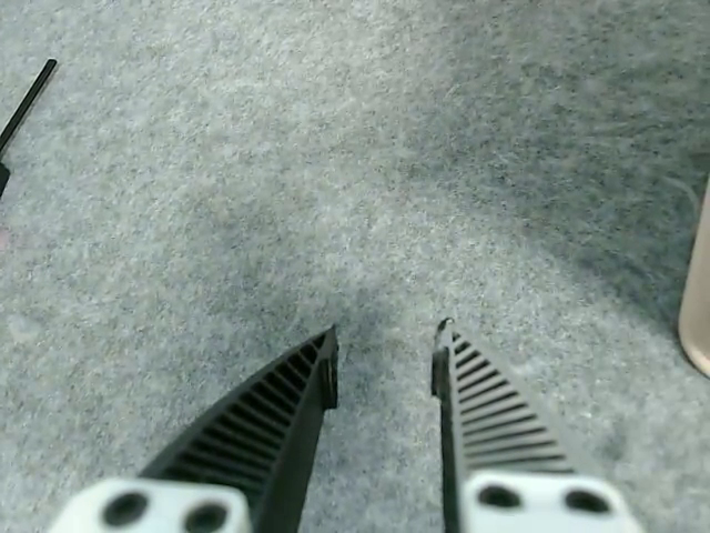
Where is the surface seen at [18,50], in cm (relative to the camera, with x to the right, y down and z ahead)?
(-24.3, -15.5, 36.0)

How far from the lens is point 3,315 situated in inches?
10.24

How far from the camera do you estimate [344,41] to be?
0.247 meters

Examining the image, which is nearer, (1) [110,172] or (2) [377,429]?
(2) [377,429]

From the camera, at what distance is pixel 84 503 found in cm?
7.3

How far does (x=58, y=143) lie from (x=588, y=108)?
0.940 feet

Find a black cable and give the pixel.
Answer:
[24, 106]

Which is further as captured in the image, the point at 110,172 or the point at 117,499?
the point at 110,172

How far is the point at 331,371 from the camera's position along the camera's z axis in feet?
0.412

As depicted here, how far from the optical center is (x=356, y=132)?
0.224m

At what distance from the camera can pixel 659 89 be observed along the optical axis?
0.183 metres

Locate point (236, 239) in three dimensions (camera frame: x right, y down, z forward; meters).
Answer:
(-0.054, -0.012, 0.226)

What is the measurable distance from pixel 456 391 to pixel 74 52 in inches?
13.73

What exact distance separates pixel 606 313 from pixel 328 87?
0.518ft

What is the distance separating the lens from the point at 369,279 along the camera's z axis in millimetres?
196

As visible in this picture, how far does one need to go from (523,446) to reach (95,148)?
0.926 ft

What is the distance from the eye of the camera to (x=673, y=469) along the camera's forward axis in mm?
141

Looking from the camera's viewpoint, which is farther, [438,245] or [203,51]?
[203,51]
